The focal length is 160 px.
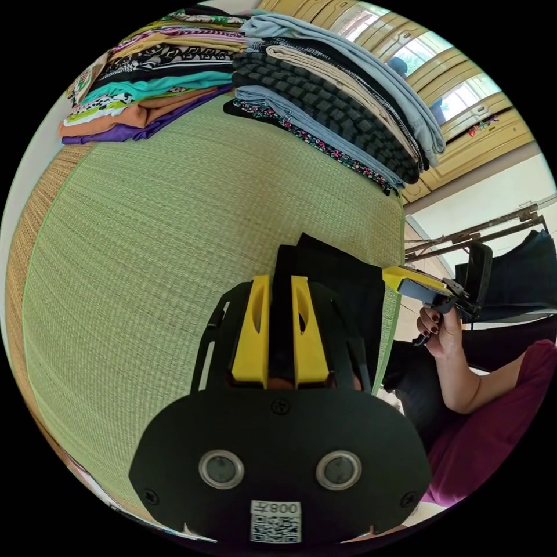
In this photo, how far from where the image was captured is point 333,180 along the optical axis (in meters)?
0.305

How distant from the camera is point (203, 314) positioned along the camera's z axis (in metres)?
0.202

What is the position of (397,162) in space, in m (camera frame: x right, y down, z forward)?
(0.268, -0.280, 0.255)

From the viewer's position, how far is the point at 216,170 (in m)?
0.230

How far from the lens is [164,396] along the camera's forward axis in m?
0.163

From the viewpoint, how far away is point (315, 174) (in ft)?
0.961

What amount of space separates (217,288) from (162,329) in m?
0.097

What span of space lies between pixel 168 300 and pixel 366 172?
48.9 cm

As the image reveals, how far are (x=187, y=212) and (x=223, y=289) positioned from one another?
0.132 metres

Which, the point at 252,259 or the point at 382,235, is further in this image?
the point at 382,235

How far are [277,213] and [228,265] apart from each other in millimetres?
116

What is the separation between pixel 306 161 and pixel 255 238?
222mm

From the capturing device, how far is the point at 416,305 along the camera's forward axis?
1.495m

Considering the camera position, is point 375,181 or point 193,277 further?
point 375,181

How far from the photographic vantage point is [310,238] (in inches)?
10.33

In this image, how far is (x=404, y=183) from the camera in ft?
0.966

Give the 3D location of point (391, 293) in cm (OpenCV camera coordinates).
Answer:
(23.4, 2.0, 30.0)

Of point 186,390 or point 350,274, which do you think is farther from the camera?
point 350,274

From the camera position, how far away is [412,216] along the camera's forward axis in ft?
4.989

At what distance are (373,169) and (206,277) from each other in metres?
0.428

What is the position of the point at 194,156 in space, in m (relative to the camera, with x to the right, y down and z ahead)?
(-0.159, -0.233, 0.219)
